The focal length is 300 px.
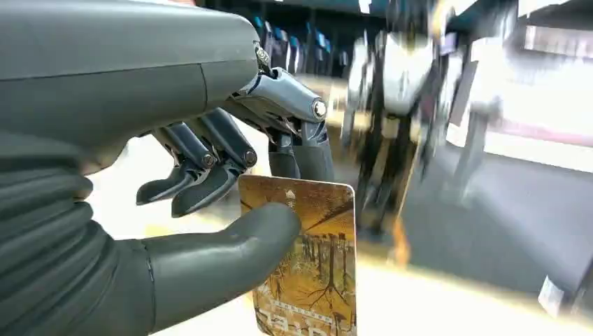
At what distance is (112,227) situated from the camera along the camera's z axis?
1.475 ft

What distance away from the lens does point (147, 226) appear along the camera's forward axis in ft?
1.64

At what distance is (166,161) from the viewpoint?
53.6 centimetres

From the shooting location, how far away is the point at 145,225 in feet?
1.64
